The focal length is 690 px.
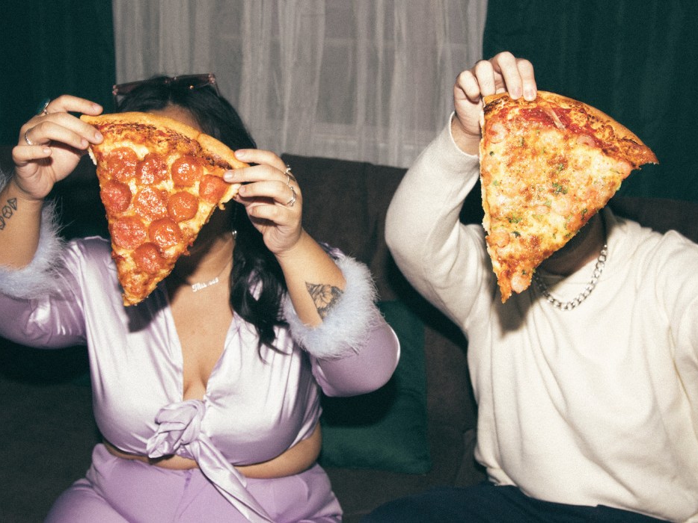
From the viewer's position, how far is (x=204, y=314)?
1949mm

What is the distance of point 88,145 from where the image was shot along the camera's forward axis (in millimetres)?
1666

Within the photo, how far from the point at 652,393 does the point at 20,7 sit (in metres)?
3.94

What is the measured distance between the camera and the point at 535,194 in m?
1.60

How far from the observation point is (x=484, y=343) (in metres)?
1.96

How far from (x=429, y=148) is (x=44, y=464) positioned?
67.8 inches

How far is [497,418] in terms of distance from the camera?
1.91 metres

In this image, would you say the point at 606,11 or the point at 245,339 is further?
the point at 606,11

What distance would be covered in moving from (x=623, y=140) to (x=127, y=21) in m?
3.04

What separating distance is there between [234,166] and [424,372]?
1242mm

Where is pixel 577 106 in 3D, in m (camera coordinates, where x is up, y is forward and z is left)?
(0.38, 1.69, -0.56)

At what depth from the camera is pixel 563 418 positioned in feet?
5.93

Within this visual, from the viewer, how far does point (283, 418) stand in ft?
6.06

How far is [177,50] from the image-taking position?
3728 millimetres

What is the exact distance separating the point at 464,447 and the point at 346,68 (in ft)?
6.60

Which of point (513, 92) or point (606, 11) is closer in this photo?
point (513, 92)

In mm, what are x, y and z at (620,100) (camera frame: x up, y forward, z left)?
(707, 2999, -1191)

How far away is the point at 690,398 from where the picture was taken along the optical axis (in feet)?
5.87

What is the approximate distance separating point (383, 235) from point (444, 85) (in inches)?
42.8

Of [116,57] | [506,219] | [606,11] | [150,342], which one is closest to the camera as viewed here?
[506,219]

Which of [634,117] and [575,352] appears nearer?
[575,352]

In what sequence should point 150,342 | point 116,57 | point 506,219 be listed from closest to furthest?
point 506,219
point 150,342
point 116,57

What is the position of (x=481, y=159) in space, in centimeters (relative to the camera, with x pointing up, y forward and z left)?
(24, 162, -31)
